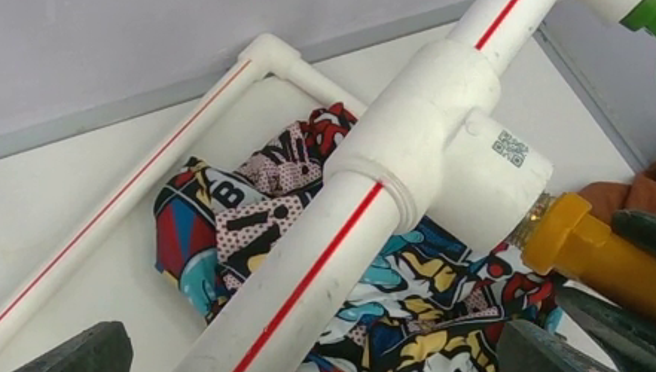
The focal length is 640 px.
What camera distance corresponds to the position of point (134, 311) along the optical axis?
53.2cm

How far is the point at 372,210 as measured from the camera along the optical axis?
18.0cm

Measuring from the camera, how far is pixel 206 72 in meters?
0.675

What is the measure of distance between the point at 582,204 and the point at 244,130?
478 mm

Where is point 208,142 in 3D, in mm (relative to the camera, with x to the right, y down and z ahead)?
(-115, -41, 628)

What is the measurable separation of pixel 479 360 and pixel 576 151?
0.322 m

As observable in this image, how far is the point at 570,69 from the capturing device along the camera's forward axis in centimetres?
82.7

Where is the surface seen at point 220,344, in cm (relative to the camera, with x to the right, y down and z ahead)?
(-2.6, 3.8, 15.0)

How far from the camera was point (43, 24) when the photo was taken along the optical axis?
52.2 centimetres

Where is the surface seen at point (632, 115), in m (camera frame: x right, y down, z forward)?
(0.392, -0.089, 0.840)

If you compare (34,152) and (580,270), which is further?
(34,152)

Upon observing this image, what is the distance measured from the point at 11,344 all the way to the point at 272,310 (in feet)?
1.388

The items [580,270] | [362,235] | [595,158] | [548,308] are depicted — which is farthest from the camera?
[595,158]

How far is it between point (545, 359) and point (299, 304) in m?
0.063

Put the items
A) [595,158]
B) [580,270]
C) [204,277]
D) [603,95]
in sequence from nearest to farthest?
[580,270] → [204,277] → [595,158] → [603,95]

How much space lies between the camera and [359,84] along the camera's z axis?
2.349 feet

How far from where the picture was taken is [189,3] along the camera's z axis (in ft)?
1.945

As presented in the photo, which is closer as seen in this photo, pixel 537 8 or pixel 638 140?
pixel 537 8

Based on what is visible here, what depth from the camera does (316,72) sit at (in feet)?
2.236

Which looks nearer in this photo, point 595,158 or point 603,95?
point 595,158

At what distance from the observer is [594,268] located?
0.195 m

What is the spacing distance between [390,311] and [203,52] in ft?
1.048

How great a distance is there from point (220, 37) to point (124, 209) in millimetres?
205
